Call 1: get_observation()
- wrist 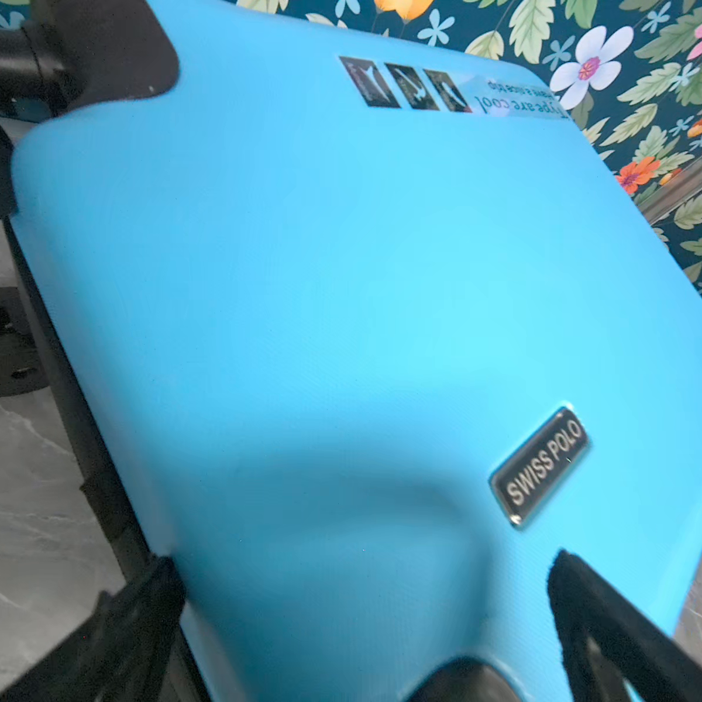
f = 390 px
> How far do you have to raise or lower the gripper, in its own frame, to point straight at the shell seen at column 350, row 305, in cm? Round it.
I'd say 5 centimeters up.
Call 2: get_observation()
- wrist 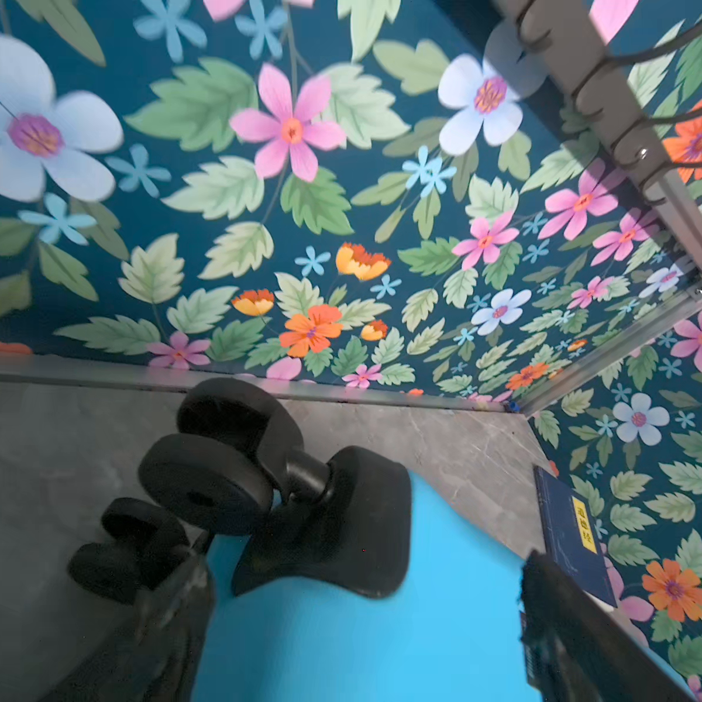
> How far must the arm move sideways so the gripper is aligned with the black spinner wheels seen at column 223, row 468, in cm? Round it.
6 centimeters to the left, roughly.
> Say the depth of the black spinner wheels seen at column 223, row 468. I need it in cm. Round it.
Looks like 16 centimeters.
